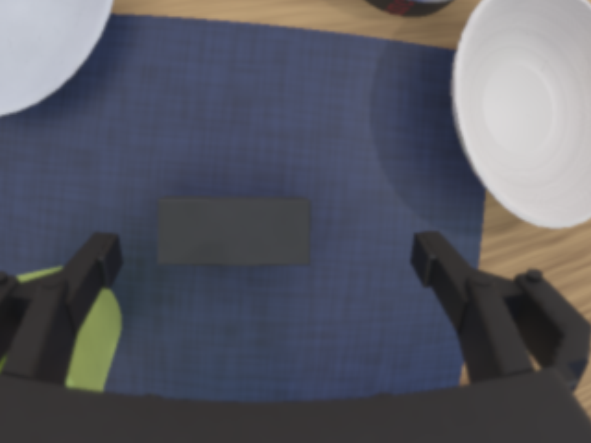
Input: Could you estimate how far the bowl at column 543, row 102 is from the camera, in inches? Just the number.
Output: 9.9
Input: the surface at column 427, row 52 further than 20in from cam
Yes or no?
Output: no
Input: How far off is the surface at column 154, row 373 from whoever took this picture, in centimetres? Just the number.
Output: 24.0
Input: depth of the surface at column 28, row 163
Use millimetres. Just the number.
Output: 217
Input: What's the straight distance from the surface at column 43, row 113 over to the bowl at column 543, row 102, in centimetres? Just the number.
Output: 30.0
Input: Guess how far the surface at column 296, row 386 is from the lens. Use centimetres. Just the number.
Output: 25.2
